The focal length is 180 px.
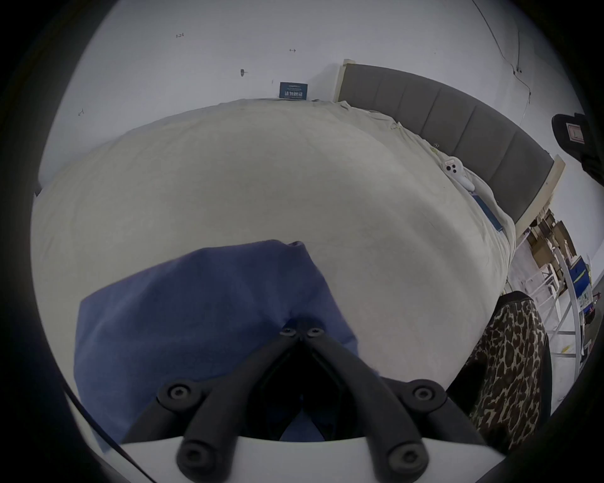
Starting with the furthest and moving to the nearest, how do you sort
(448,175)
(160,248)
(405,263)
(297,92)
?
(297,92), (448,175), (405,263), (160,248)

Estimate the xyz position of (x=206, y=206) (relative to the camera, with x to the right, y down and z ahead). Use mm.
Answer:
(-112, -41, 186)

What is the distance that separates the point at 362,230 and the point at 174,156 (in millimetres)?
346

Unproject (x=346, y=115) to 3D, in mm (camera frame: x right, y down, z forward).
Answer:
(173, -495, 568)

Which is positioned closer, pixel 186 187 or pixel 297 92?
pixel 186 187

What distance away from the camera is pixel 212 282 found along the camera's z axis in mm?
120

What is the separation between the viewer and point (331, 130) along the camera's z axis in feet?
1.323

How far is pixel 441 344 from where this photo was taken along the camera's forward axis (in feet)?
0.403

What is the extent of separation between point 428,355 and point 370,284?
0.094 m

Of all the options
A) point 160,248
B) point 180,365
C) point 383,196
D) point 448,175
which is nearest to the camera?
point 180,365

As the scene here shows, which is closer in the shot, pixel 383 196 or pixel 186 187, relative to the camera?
pixel 186 187

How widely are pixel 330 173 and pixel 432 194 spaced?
0.739ft

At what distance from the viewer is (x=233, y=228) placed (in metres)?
0.173

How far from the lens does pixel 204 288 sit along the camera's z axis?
0.383 ft

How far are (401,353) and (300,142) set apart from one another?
14.74 inches

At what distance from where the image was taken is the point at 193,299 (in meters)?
0.112

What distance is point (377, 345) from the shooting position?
123 millimetres

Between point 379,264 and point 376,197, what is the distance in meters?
0.121

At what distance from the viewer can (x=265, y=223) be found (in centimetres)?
18.4

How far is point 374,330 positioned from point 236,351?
0.360ft

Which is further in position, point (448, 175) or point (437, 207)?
point (448, 175)

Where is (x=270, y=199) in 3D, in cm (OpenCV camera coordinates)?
(-3.8, -5.2, 20.9)

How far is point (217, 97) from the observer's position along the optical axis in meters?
0.670
